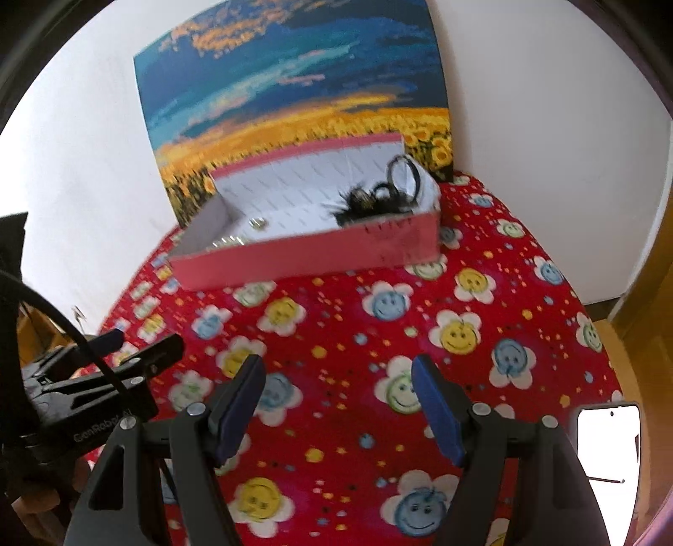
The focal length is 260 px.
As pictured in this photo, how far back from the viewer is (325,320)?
7.72 inches

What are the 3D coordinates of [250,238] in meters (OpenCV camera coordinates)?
(-0.109, -0.066, 0.306)

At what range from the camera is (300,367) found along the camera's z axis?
16.9cm

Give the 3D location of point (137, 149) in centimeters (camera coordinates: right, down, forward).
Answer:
(-41.9, -29.6, 35.4)

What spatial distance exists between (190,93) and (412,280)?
0.429m

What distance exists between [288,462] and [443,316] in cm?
14.1

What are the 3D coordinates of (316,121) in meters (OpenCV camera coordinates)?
(-0.030, -0.239, 0.304)

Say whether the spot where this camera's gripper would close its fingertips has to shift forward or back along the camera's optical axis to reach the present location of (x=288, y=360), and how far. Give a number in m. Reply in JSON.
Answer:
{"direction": "forward", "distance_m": 0.045}

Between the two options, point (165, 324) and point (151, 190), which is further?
point (151, 190)

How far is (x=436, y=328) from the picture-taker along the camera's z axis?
0.559ft

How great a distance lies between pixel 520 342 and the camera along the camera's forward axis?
143mm

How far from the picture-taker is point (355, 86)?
0.268m

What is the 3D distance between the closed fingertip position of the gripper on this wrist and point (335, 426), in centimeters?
4.2

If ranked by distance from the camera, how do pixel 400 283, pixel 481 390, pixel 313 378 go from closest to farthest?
1. pixel 481 390
2. pixel 313 378
3. pixel 400 283

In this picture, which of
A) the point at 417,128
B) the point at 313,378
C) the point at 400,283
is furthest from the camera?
the point at 417,128

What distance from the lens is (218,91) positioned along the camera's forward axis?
270mm

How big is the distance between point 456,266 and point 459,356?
0.090m

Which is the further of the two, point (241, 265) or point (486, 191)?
point (486, 191)

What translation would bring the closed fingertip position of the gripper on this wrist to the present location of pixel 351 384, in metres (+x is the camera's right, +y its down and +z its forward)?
(0.008, 0.022, 0.024)

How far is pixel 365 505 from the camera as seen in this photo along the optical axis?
0.096m

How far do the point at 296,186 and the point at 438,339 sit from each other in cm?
27.9

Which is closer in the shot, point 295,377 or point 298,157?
point 295,377

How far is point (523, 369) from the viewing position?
13.0 centimetres

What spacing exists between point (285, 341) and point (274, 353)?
12mm

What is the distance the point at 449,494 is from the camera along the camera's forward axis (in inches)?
3.57

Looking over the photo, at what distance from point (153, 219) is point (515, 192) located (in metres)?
0.767

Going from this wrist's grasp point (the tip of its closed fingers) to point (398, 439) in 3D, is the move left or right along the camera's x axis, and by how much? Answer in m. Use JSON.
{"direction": "right", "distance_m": 0.032}
